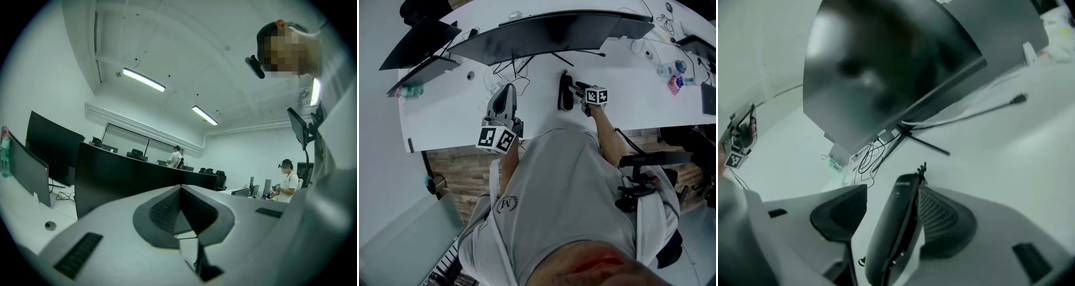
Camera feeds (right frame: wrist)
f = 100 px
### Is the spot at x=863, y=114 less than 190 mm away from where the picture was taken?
no

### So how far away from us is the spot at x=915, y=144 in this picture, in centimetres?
32 cm

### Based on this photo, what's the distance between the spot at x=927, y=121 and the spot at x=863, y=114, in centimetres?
23 cm

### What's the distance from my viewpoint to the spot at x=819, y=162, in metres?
1.15 m

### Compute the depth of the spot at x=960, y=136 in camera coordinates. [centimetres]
21 cm

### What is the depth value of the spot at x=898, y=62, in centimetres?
17 cm

